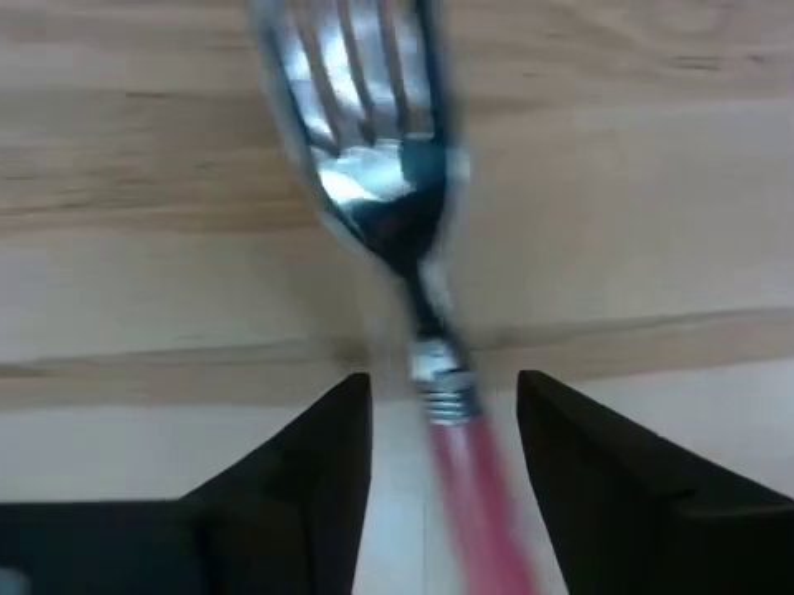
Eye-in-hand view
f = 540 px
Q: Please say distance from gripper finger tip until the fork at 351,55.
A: 6.6 cm, roughly.
